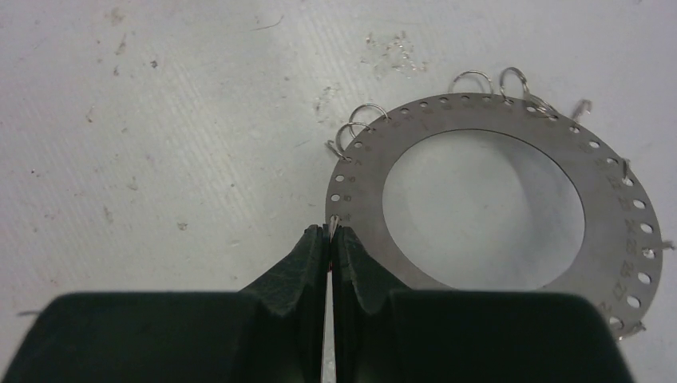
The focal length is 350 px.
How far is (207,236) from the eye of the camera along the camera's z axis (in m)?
0.205

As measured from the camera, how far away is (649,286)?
0.157 meters

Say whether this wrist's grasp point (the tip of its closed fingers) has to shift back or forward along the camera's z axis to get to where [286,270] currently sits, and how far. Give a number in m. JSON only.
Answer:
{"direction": "back", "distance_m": 0.057}

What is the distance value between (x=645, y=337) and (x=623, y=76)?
0.517 feet

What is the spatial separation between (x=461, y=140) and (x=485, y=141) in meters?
0.014

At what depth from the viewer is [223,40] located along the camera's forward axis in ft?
0.635

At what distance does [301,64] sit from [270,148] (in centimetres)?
5.0

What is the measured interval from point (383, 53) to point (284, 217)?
10.9 centimetres

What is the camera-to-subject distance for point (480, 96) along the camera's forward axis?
0.182m

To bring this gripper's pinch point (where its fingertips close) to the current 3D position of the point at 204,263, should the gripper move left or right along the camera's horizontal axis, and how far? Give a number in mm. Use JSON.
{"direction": "left", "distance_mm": 75}

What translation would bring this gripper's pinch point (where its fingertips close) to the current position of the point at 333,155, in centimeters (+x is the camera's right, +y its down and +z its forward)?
(0.2, -3.8, 5.0)

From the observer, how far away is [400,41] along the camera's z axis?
19.3cm

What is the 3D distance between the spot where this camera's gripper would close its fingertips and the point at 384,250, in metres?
0.046

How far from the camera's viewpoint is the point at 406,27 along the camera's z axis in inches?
7.57

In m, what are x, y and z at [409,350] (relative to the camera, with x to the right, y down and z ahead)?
(0.007, 0.015, 0.033)

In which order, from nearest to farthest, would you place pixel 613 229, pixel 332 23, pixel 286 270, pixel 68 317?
pixel 68 317
pixel 286 270
pixel 613 229
pixel 332 23

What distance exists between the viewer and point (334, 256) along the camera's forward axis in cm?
12.1

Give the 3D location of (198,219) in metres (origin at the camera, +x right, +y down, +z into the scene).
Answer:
(-0.081, 0.017, 0.204)

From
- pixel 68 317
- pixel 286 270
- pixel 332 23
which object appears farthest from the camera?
pixel 332 23

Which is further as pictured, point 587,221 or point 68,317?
point 587,221

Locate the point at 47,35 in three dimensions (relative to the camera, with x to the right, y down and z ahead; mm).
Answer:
(-164, -88, 194)

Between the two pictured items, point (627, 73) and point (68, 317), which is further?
point (627, 73)

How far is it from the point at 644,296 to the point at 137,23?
29.3 cm

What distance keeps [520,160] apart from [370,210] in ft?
0.306

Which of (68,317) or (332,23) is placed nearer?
(68,317)

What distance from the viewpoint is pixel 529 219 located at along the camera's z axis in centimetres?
20.1

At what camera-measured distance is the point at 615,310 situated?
0.156 m
